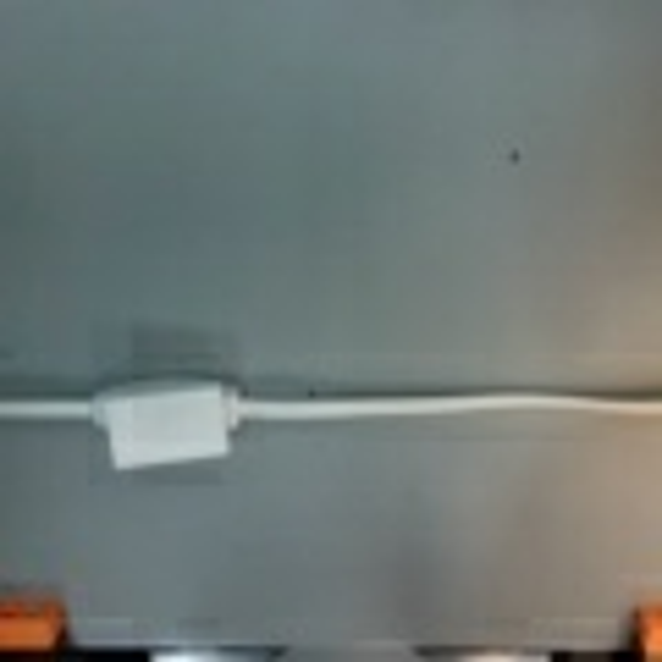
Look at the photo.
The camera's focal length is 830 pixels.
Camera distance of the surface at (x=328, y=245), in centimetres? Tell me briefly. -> From the viewpoint of this photo, the surface at (x=328, y=245) is 32.0 cm away.
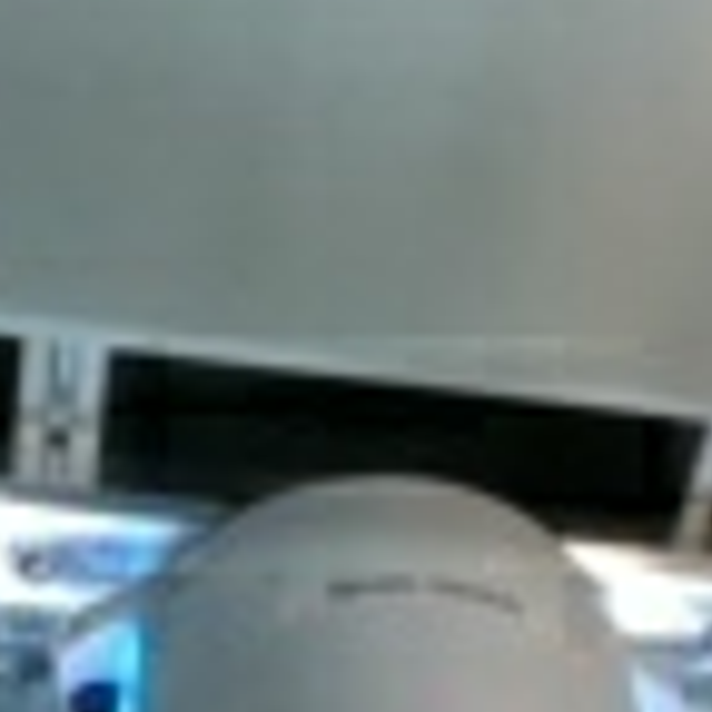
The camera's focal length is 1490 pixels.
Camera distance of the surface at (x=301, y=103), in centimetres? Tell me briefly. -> From the viewpoint of this photo, the surface at (x=301, y=103) is 26.6 cm away.
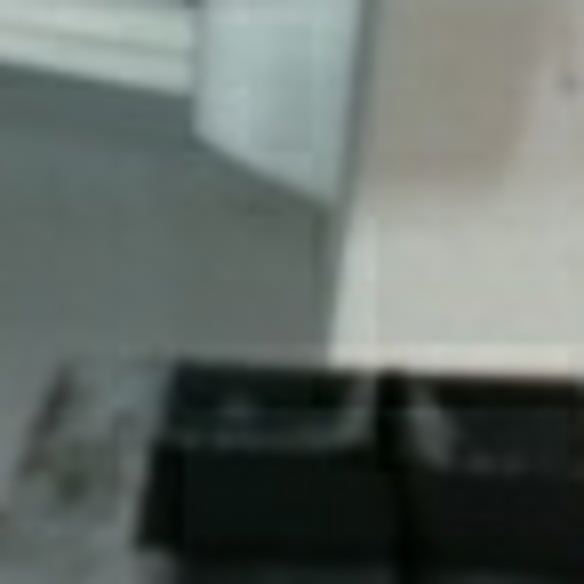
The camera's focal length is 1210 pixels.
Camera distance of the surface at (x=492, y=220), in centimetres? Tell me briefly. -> From the viewpoint of this photo, the surface at (x=492, y=220) is 7.6 cm away.
